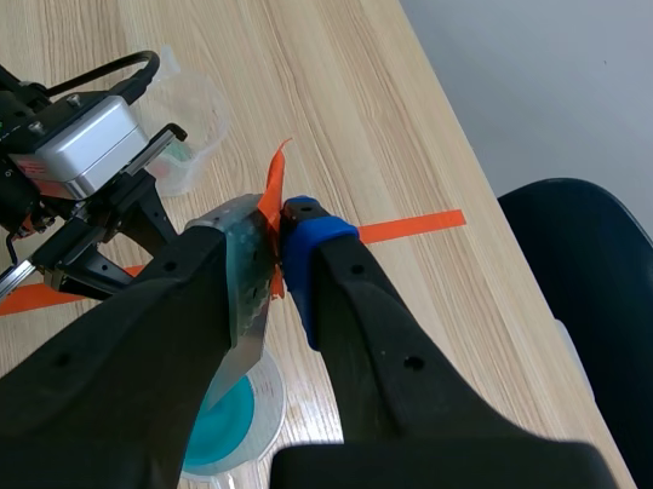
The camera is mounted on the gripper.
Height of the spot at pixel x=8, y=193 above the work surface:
16.0cm
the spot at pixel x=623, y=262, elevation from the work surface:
6.1cm
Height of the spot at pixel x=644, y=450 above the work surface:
0.0cm
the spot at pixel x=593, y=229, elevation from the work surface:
5.4cm
